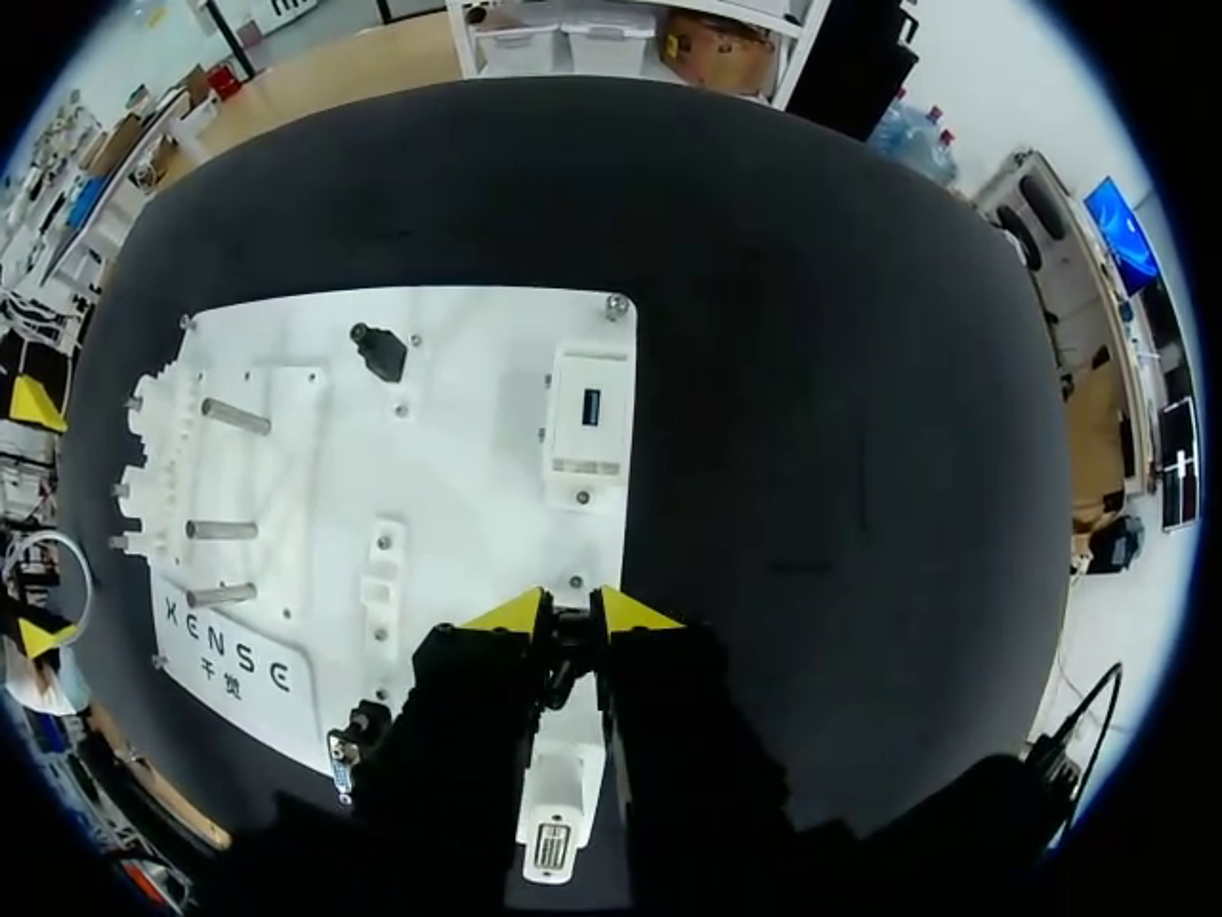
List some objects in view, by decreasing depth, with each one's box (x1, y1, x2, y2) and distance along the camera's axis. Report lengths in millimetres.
white plastic board: [147, 288, 636, 774], 148 mm
white plastic connector: [542, 342, 634, 512], 132 mm

